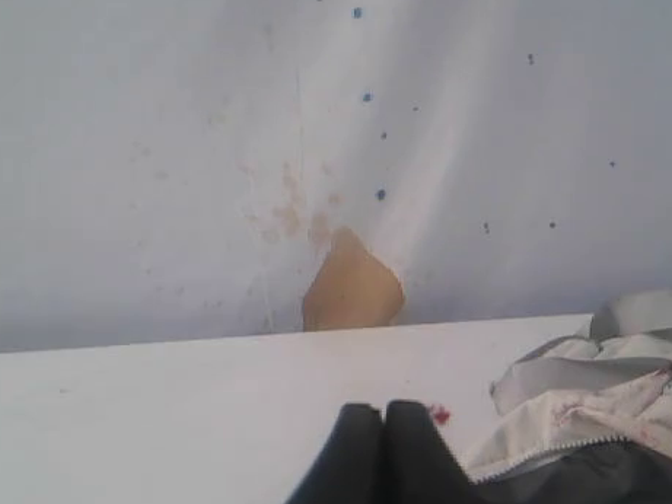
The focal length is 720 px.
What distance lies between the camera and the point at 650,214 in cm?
79.5

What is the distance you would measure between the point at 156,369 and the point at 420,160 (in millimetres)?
351

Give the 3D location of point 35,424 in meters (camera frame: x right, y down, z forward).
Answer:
(-0.262, 0.151, 0.648)

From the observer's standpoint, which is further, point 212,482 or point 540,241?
point 540,241

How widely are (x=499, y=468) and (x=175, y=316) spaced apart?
499 millimetres

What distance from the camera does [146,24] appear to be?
0.707m

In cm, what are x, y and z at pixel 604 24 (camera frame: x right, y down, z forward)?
(26.8, -22.8, 71.1)

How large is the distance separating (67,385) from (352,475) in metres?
0.690

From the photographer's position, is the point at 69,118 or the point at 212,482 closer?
the point at 212,482

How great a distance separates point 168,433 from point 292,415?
0.341 feet

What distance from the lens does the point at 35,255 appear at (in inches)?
31.53

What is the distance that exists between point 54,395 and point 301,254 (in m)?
0.286

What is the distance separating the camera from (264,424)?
0.614m

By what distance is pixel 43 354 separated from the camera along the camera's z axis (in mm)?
803

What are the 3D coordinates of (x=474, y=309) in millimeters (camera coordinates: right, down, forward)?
(163, 68, 837)

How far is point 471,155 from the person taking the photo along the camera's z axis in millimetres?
767

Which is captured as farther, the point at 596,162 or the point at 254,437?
the point at 596,162

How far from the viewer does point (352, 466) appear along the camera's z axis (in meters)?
0.092

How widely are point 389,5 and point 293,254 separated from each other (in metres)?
0.286

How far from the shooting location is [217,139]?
75.5cm

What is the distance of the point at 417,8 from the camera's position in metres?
0.705
